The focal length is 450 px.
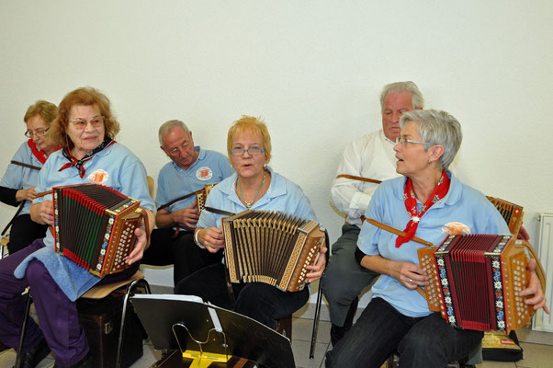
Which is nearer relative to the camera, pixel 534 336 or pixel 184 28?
pixel 534 336

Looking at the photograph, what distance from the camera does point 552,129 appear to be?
2.92m

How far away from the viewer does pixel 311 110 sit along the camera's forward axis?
338 centimetres

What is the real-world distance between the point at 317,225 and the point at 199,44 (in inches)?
84.1

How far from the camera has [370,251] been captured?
7.14ft

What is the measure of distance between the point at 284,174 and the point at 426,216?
5.43 ft

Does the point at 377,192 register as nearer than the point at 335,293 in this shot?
Yes

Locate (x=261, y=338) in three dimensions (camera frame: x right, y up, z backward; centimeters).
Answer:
(-6, -60, -178)

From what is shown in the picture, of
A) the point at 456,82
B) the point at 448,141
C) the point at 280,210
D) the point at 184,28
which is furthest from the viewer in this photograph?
the point at 184,28

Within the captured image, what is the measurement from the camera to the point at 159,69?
12.3ft

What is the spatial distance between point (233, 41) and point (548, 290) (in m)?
2.80

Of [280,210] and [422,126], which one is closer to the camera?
[422,126]

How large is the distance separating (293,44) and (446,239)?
2059mm

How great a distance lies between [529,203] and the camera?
3008mm

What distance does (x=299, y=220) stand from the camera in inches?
84.8

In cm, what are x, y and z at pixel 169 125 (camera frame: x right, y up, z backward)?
(-77, 42, -328)

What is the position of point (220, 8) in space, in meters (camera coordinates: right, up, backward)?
(-0.43, 1.36, -3.53)

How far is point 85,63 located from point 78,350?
2.54 m

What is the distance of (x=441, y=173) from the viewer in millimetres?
2090

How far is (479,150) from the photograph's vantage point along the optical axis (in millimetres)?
3070

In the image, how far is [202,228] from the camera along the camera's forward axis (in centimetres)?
260

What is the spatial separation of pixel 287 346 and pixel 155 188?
249 centimetres

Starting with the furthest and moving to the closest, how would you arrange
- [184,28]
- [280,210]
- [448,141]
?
[184,28]
[280,210]
[448,141]
